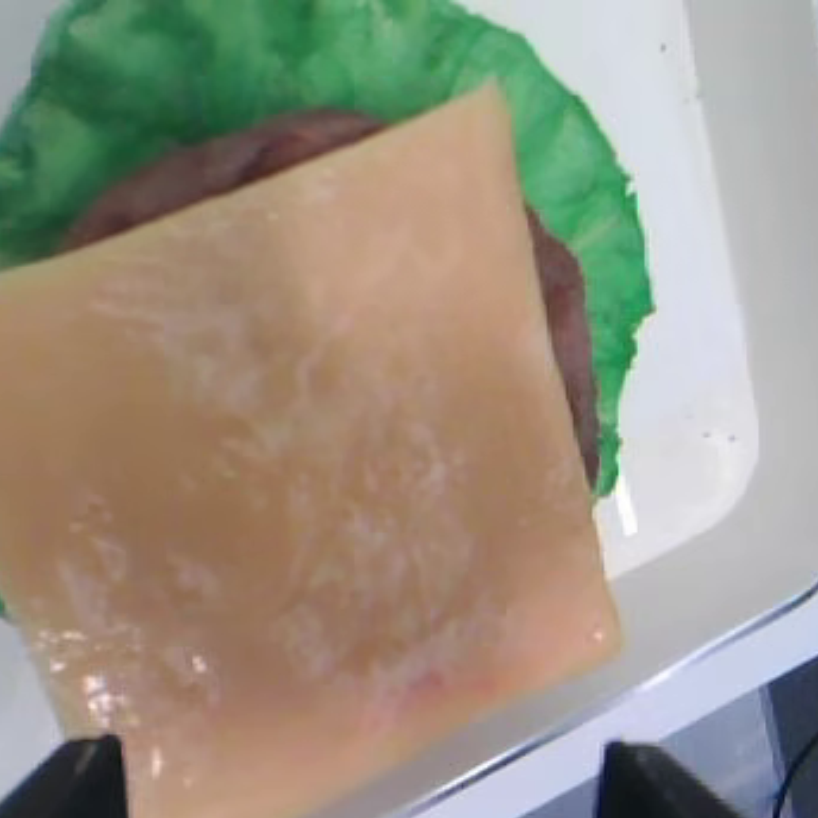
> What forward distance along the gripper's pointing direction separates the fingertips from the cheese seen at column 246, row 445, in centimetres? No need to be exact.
Estimated 4 centimetres.
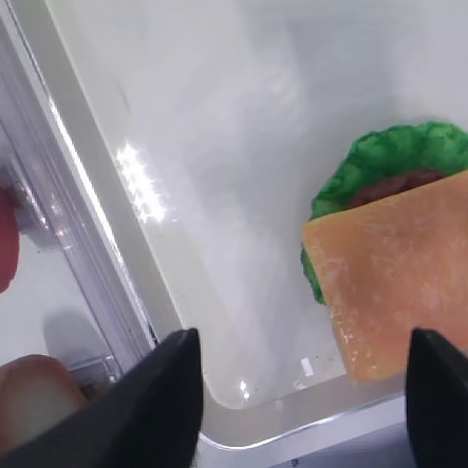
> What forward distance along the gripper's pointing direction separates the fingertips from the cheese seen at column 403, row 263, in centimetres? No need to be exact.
Estimated 12 centimetres.
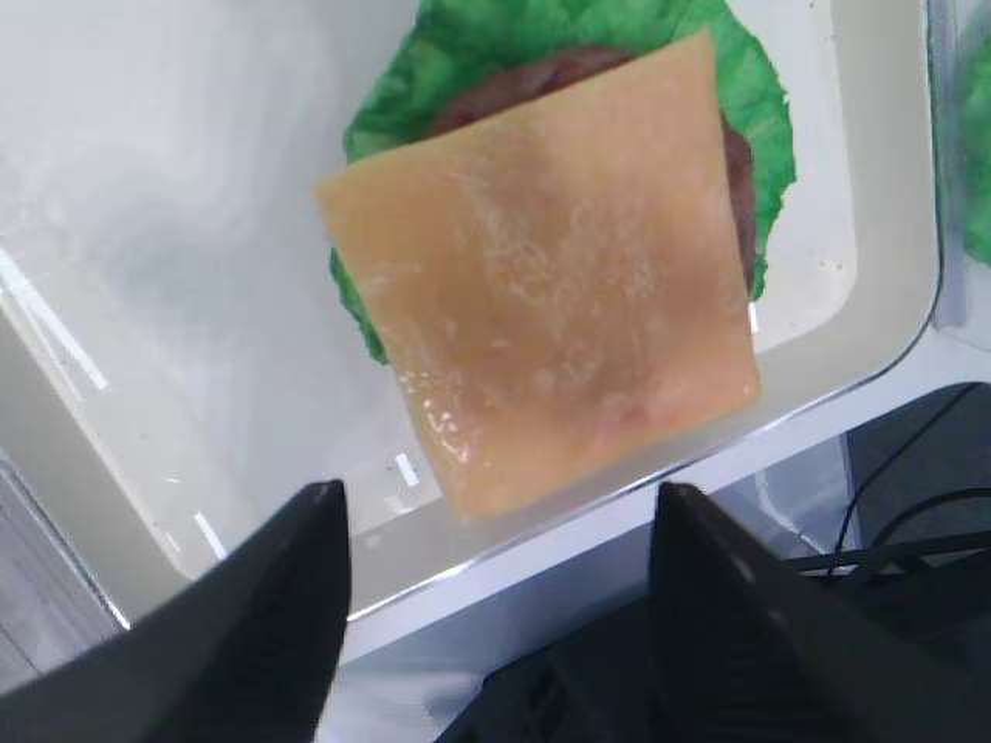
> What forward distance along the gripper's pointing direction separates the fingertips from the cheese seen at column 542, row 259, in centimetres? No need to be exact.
Estimated 5 centimetres.
